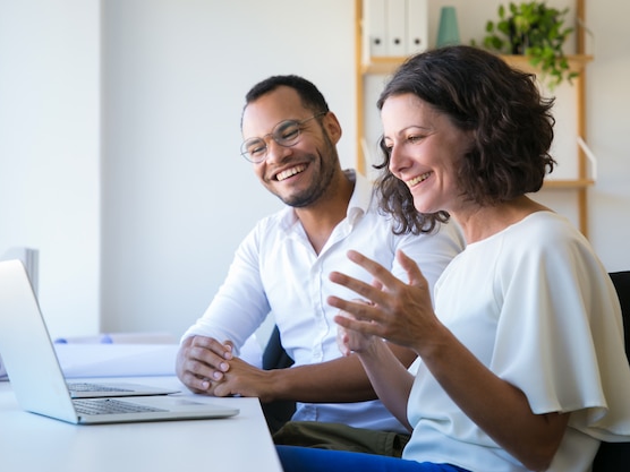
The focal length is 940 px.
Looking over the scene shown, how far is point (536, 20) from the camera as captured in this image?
13.5 feet

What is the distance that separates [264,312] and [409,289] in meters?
1.17

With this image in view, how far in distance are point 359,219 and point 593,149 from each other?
97.2 inches

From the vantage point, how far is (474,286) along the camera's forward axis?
138 centimetres

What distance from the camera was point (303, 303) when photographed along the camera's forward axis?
2.18 metres

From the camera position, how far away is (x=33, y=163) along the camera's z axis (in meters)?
3.82

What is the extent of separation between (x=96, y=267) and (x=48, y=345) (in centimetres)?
269

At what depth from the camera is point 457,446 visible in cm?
133

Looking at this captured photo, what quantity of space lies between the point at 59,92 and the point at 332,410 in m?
2.33

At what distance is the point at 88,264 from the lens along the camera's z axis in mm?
3884

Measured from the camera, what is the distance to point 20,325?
134 centimetres

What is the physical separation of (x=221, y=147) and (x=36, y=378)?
2881 millimetres

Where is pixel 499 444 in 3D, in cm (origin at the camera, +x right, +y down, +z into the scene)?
(24, 28, 124)

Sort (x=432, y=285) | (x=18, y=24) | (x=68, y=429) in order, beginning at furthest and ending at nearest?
1. (x=18, y=24)
2. (x=432, y=285)
3. (x=68, y=429)

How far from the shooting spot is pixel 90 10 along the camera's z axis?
3.87 m

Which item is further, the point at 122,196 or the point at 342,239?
the point at 122,196

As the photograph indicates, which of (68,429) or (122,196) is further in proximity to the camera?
(122,196)

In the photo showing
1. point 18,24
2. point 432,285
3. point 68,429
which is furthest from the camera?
point 18,24

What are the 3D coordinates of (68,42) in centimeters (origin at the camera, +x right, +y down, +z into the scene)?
(-101, -80, 386)

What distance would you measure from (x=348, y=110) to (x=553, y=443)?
308 centimetres

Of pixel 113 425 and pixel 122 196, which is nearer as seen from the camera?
pixel 113 425

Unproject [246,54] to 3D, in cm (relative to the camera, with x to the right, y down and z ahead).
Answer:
(-31, -81, 418)

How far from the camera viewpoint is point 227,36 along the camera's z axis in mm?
4175
